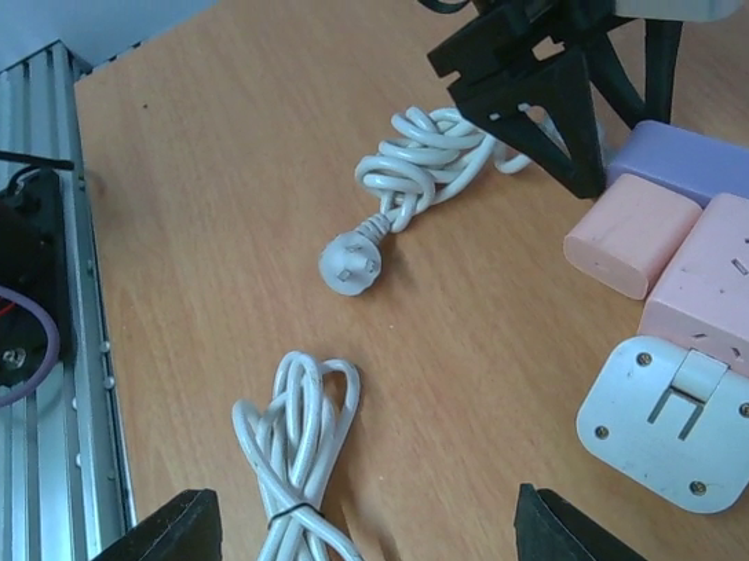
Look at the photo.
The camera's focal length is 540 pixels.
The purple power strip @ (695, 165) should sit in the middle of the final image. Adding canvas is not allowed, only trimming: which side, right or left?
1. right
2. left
2. left
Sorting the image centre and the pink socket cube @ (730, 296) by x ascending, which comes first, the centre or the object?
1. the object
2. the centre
2. the centre
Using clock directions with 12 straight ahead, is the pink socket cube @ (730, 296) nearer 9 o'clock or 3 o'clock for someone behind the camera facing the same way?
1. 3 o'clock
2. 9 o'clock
1. 3 o'clock
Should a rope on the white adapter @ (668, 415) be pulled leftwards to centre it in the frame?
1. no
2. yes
2. yes
